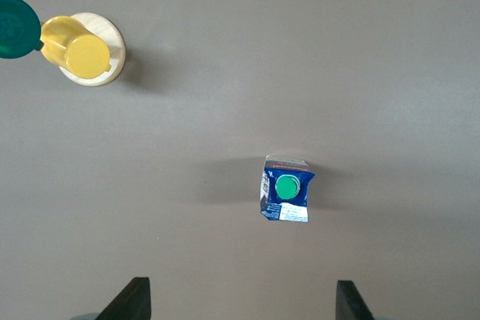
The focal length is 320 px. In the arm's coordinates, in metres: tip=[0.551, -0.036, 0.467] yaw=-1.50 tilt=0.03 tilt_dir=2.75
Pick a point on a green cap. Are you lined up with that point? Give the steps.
Green cap: pixel (287, 183)
Going straight down, the gripper lands at: (260, 196)
Error right in the image: about 0.038 m
Error up in the image: about 0.024 m
Image right, in the arm's axes = (cos(yaw), sin(yaw)) = (cos(-1.50), sin(-1.50)) = (0.071, -0.997)
Image up, in the arm's axes = (-sin(yaw), cos(yaw)) = (0.997, 0.071)
Move = error right * image right + error up * image up = 0.038 * (0.071, -0.997) + 0.024 * (0.997, 0.071) = (0.027, -0.036) m
New position = tip + move = (0.551, -0.036) + (0.027, -0.036) = (0.578, -0.072) m
Distance to move = sqrt(0.027^2 + (-0.036)^2) = 0.045 m
Lined up (within 0.02 m)? 0.045 >= 0.02, so no
